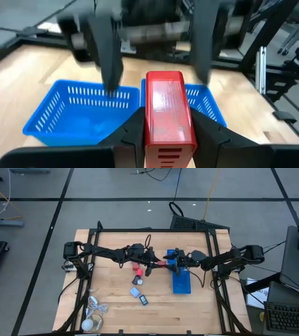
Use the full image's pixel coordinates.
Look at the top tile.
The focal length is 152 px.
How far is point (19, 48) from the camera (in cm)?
41.5
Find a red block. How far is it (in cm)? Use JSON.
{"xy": [169, 111], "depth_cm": 8.7}
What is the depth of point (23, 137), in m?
0.24
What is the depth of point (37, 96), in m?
0.31
